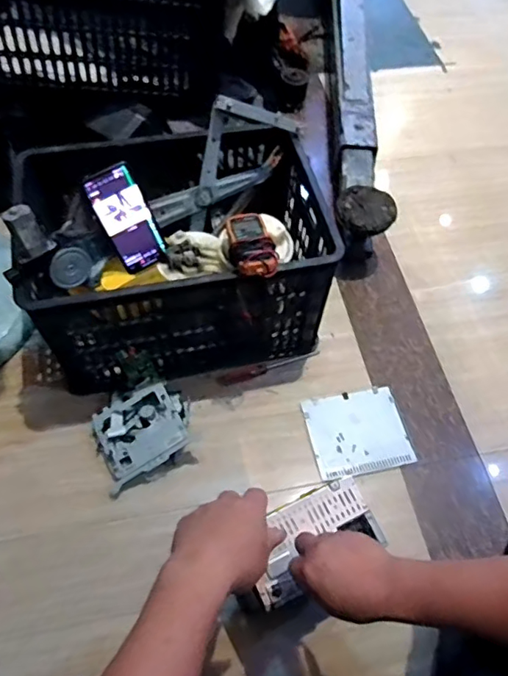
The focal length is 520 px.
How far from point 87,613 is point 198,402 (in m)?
0.38

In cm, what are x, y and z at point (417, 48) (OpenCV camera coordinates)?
(55.2, -97.4, 177.3)

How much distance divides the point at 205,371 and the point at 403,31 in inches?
60.04

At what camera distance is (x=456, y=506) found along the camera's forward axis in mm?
886

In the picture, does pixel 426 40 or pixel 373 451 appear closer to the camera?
pixel 373 451

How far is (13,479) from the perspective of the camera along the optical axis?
907mm

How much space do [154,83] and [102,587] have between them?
952 millimetres

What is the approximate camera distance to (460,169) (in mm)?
1463

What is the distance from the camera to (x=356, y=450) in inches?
36.87

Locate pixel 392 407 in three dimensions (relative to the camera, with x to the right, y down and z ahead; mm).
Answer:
(263, 133, 987)

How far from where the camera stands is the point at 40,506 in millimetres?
879

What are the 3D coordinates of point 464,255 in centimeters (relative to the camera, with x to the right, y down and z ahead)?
(50.3, -19.6, 124.1)

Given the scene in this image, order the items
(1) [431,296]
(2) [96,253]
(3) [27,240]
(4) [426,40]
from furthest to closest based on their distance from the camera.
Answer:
(4) [426,40]
(1) [431,296]
(2) [96,253]
(3) [27,240]

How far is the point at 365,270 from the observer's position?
1.19 m

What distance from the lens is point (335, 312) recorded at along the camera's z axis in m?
1.11

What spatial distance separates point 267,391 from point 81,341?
35.2cm

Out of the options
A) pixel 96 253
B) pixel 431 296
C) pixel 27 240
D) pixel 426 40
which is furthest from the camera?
pixel 426 40

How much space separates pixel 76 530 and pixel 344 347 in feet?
1.95

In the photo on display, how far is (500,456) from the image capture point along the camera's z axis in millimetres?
958

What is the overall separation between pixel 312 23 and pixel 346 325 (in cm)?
115.6

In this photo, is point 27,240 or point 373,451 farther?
point 373,451

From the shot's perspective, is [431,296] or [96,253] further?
[431,296]

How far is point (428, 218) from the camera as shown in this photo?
125.0cm
